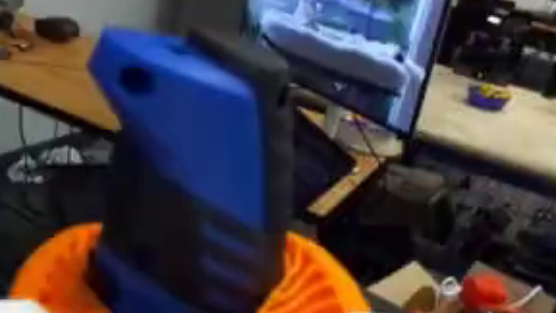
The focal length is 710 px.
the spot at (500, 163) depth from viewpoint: 201.0 cm
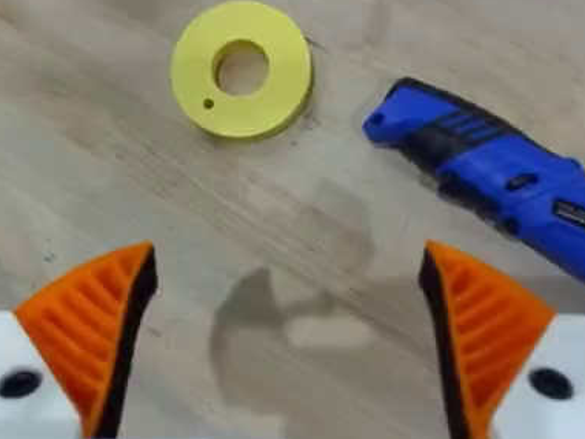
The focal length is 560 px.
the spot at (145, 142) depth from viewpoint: 36.9 cm
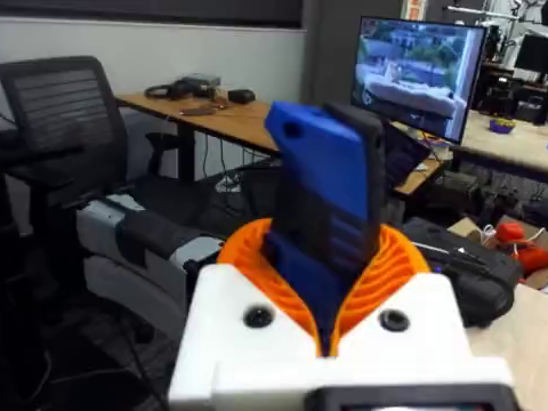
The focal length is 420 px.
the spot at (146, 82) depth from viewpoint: 224.6 cm
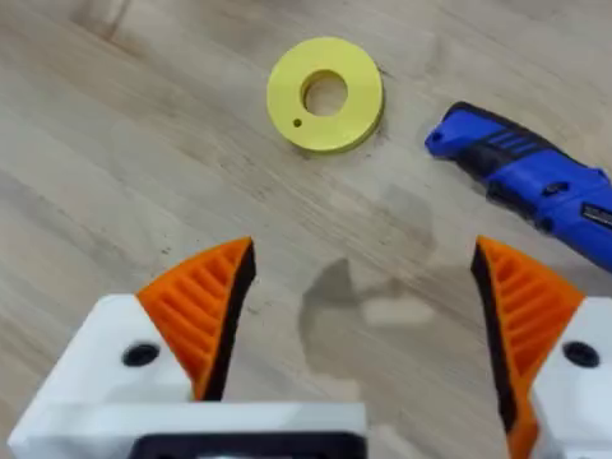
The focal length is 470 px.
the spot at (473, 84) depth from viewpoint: 34.6 cm
